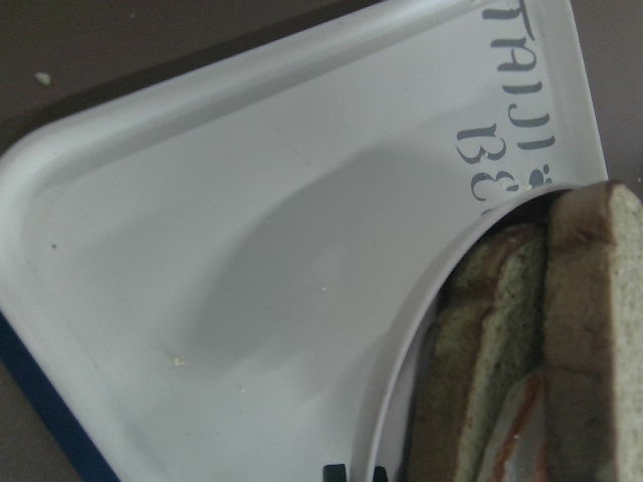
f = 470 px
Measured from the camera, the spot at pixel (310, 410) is 18.8 centimeters away.
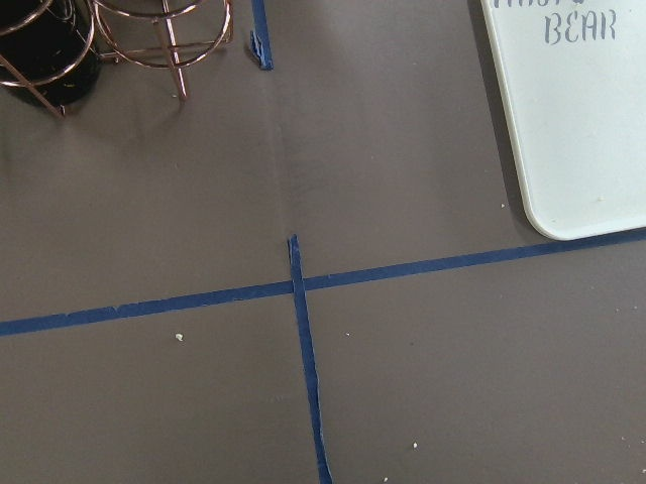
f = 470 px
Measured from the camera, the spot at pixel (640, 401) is 41.5 centimeters away.
